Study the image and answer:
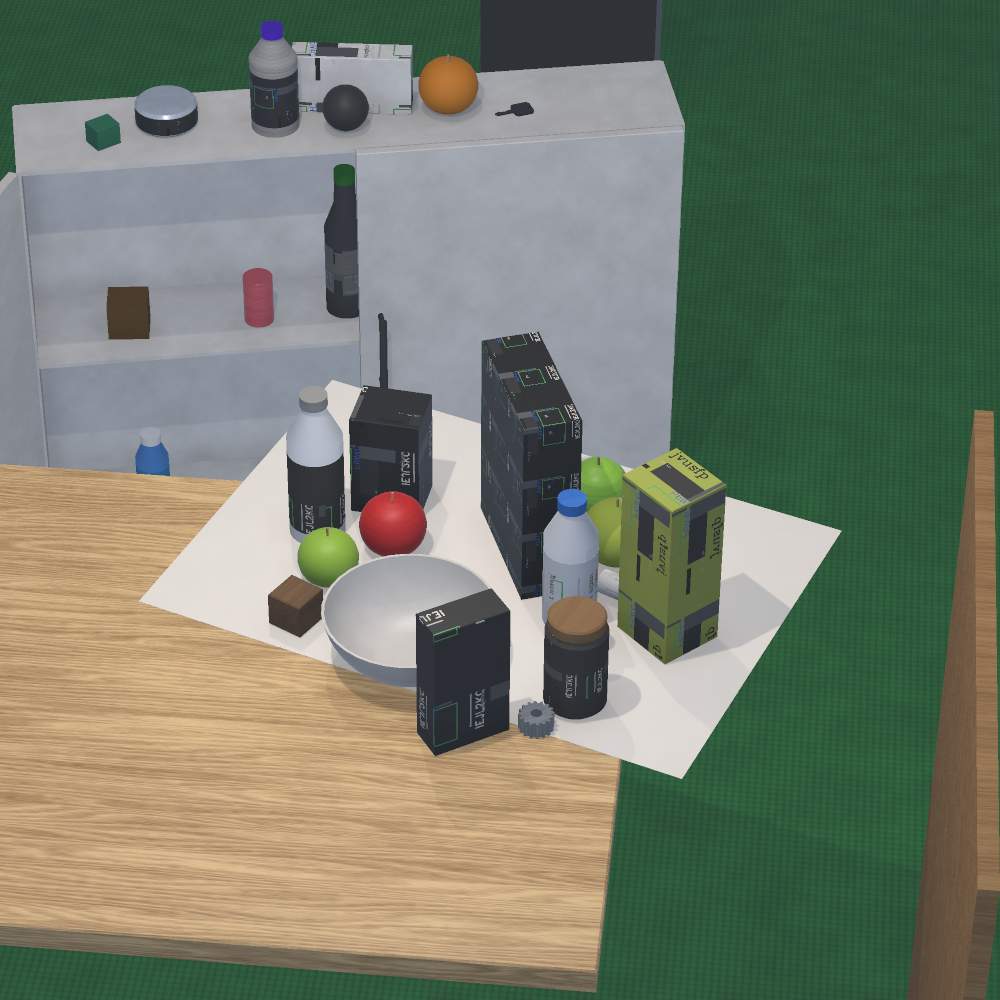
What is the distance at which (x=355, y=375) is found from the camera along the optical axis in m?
5.143

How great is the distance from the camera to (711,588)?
357.4cm

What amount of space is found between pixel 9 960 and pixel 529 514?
1177mm

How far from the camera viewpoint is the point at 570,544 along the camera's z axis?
355.7 centimetres

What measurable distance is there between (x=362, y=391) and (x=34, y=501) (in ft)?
1.249

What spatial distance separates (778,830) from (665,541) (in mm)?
1187

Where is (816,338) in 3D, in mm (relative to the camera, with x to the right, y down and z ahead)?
(496, -253, 5467)

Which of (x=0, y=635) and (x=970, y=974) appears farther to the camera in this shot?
(x=0, y=635)

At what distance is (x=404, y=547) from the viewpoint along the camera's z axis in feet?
12.110

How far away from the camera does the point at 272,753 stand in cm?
348.2

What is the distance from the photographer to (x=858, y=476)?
5.192 meters

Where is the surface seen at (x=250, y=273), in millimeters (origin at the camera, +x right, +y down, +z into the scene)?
(-350, -318, 4898)

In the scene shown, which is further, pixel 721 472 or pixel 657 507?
pixel 721 472

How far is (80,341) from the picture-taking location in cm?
489.3

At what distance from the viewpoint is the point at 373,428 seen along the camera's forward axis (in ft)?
12.166

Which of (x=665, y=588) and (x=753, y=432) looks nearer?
(x=665, y=588)

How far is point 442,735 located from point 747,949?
1.083m
